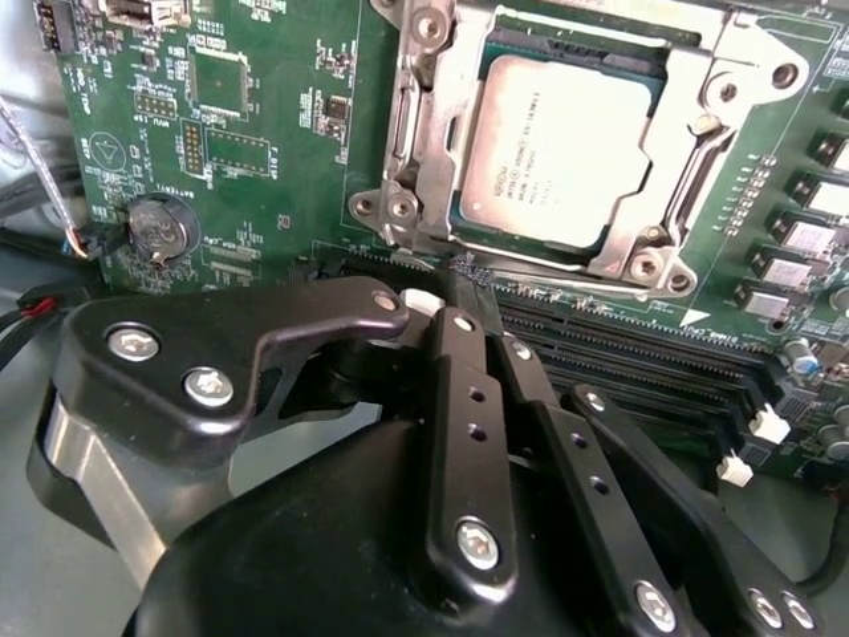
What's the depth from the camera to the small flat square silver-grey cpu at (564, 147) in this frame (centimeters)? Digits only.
12.9
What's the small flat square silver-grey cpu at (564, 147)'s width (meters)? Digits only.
0.043
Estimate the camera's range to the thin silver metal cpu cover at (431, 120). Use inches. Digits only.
5.3
